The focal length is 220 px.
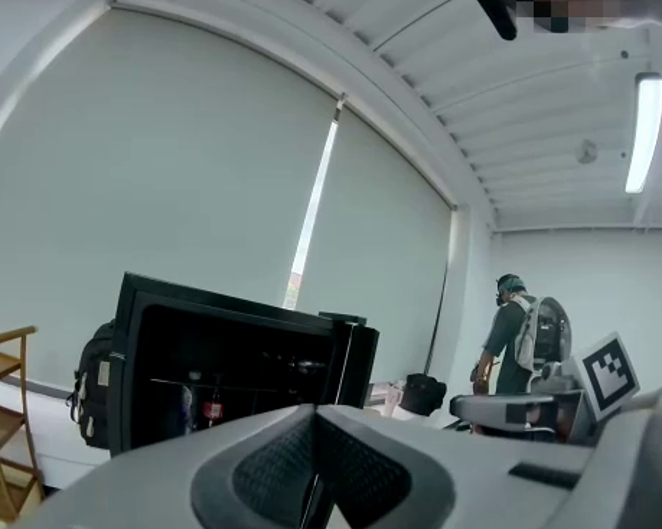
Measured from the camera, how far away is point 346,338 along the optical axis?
1.214 feet

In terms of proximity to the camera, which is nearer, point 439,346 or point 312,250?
point 312,250

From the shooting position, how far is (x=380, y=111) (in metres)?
1.602

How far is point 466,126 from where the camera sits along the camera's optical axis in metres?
1.794

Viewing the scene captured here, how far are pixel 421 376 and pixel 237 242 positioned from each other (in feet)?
6.112

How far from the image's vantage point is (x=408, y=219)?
188.5 centimetres

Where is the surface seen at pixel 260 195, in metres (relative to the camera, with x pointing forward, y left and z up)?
(1.075, 0.355, 0.362)

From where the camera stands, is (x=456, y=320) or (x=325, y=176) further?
(x=456, y=320)

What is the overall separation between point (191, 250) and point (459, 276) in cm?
248.1

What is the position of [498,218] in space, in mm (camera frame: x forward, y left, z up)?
(2952, -2559, 784)

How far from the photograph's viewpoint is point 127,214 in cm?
68.8

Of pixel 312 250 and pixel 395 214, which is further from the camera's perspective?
pixel 395 214

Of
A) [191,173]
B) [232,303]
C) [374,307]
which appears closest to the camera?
[232,303]

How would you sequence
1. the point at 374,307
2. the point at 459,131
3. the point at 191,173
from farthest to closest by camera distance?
the point at 459,131 → the point at 374,307 → the point at 191,173

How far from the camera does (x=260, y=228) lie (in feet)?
3.495

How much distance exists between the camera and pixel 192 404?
1.359 feet

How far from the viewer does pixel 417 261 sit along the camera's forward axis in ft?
6.365

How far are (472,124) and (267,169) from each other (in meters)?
1.968

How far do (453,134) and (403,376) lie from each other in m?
2.432

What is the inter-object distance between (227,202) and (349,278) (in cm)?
84.9

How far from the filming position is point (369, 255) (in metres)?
1.541

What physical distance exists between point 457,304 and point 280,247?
2003 millimetres

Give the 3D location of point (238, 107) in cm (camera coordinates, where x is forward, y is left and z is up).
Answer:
(101.1, 47.2, 86.7)
